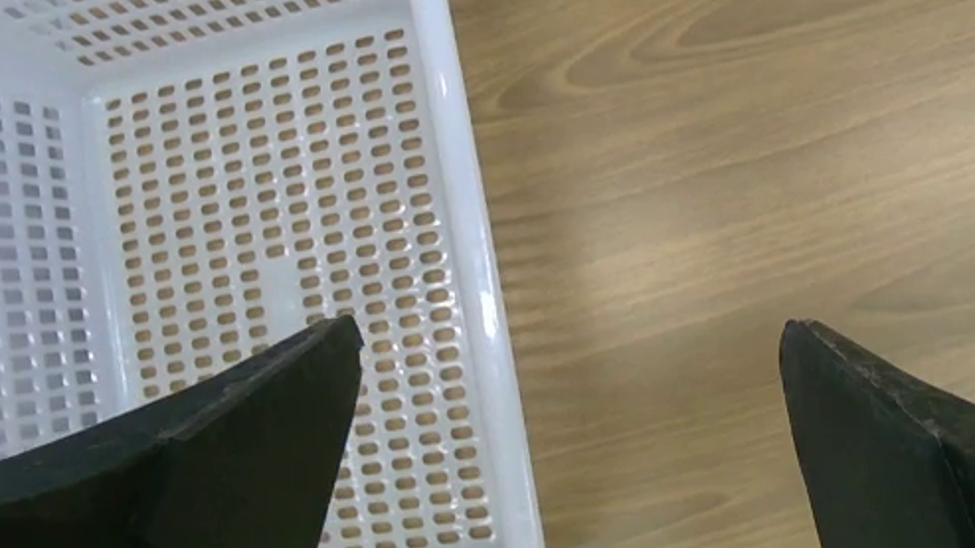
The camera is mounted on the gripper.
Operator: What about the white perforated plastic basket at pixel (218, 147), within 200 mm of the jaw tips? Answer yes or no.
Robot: No
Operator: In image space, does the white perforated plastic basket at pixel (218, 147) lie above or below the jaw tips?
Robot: Above
